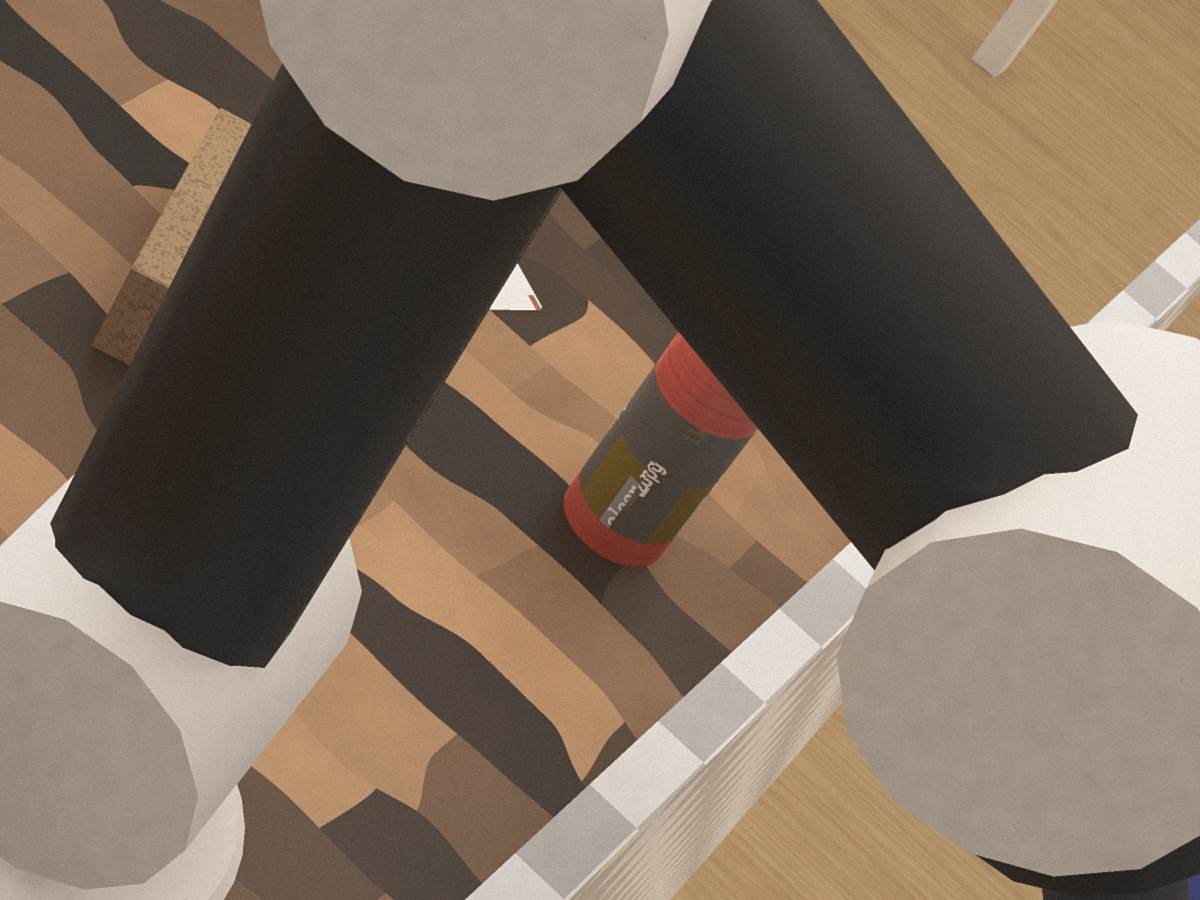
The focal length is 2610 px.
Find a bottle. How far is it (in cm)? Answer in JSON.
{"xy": [657, 460], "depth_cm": 108.4}
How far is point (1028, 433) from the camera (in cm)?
63.9
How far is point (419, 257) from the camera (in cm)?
66.0
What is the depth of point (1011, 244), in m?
3.181
